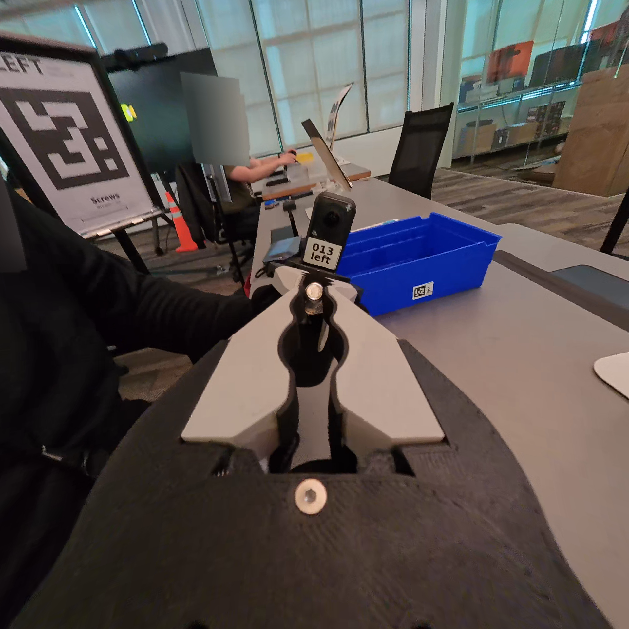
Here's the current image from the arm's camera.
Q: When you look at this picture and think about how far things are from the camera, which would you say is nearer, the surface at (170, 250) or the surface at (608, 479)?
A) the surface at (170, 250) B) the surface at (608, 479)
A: B)
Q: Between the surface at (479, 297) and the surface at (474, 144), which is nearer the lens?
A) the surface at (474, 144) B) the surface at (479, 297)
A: B)
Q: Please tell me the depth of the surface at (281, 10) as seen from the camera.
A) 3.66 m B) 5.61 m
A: A)
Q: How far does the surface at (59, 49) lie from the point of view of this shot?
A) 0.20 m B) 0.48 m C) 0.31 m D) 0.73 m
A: B)
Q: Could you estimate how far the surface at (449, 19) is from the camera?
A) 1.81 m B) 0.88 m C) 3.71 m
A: C)
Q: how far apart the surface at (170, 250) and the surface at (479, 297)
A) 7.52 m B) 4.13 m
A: B)
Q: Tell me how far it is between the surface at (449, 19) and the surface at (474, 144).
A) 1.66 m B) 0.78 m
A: A)
